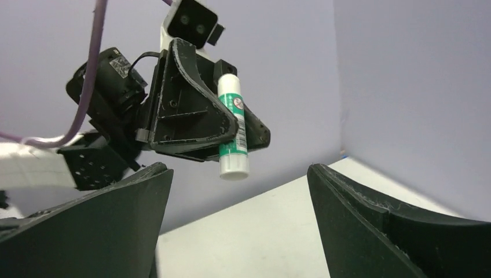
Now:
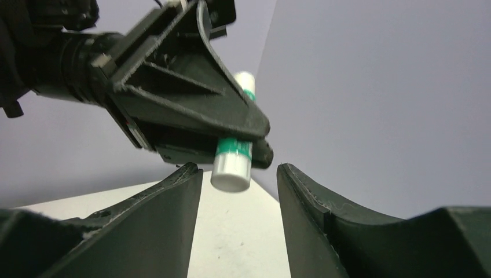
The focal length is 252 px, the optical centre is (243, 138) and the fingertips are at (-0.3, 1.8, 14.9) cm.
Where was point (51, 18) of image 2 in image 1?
[125, 104]
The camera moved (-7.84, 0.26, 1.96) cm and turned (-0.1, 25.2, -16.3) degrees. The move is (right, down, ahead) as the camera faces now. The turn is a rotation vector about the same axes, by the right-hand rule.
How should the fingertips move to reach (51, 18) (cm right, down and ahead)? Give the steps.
Same point in image 1: (125, 104)
Lens distortion: small
Corrected for the turn = (125, 104) rotated by (0.1, -25.2, 16.3) degrees = (-34, 26)
Parallax in x = -34 - 51 = -85 px
Pixels from centre = -34 - 243 = -277 px
Depth = (focal length · move right - pixels from centre · move ahead) / parallax = (252 · (-7.84) - (-277) · 1.96) / (-85) = (-1975.68 - (-542.92)) / (-85) = -1432.76 / (-85) = 16.9 cm
Right of the camera ≈ -13.1 cm
Down from the camera ≈ -8.2 cm
From the fingertips = (right, down, depth) - fingertips = (-13.1, -8.2, 16.9) - (-0.3, 1.8, 14.9) = (-12.8, -10.0, 2.0) cm
Between the fingers? no
